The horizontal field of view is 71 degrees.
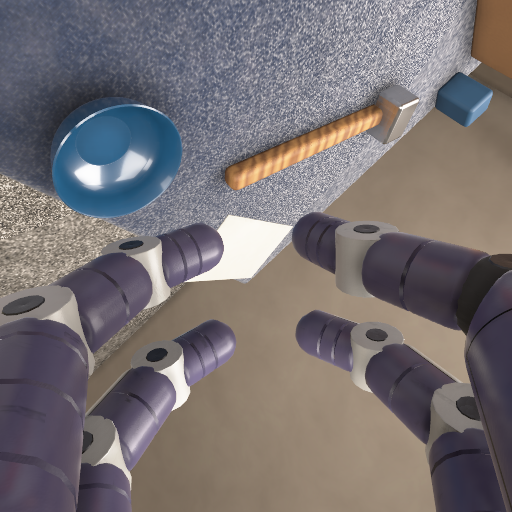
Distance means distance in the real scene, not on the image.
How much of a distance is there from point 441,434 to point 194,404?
2.147 metres

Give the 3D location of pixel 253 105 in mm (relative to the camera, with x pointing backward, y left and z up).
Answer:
(-514, 4, 214)

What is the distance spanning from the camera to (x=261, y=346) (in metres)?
2.029

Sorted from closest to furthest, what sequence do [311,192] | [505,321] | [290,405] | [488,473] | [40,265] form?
[505,321]
[488,473]
[311,192]
[40,265]
[290,405]

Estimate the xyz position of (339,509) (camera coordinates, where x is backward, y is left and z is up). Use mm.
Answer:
(-1711, -396, -1201)

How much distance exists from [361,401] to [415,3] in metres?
1.676

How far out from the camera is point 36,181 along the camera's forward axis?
392mm

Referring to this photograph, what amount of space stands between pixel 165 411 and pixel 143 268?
0.222 ft

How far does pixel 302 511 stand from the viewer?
1763 millimetres

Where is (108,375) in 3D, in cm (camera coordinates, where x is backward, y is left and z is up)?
(-232.9, 95.1, -77.1)

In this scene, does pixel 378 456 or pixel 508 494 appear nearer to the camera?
pixel 508 494

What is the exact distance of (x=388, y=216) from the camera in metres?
1.960

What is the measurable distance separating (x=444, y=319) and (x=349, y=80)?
23.38 inches

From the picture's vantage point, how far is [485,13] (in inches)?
26.85

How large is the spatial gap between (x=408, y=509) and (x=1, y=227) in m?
2.017

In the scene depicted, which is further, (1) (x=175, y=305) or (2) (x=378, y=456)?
(1) (x=175, y=305)

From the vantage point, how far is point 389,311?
1.844m

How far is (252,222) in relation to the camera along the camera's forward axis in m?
0.747

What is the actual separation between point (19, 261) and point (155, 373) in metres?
1.469

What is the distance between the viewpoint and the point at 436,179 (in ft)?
6.300

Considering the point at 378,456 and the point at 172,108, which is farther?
the point at 378,456

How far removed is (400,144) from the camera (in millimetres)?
2033

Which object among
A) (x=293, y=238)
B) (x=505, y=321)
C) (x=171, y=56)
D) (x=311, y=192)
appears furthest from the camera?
(x=311, y=192)
